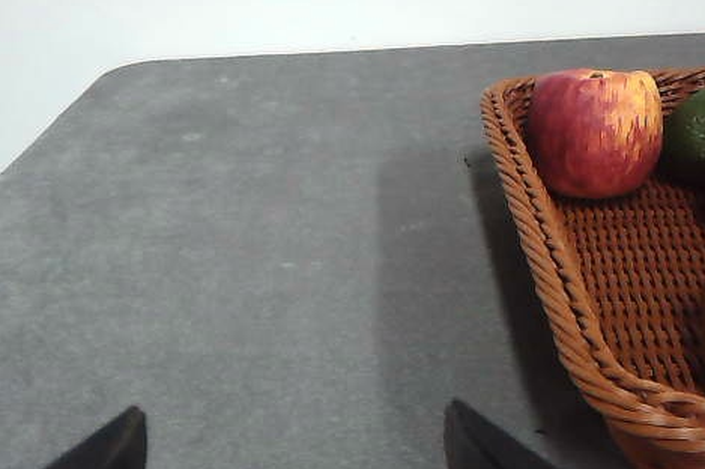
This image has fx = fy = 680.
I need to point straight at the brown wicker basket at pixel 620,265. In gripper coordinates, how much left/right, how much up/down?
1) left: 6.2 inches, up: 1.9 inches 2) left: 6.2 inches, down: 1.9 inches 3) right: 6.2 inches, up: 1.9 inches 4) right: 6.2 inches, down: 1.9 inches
4

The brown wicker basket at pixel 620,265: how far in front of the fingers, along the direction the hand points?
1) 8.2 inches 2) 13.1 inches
1

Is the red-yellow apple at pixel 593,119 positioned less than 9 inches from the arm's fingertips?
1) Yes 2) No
2

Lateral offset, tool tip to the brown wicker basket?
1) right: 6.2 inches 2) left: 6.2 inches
1

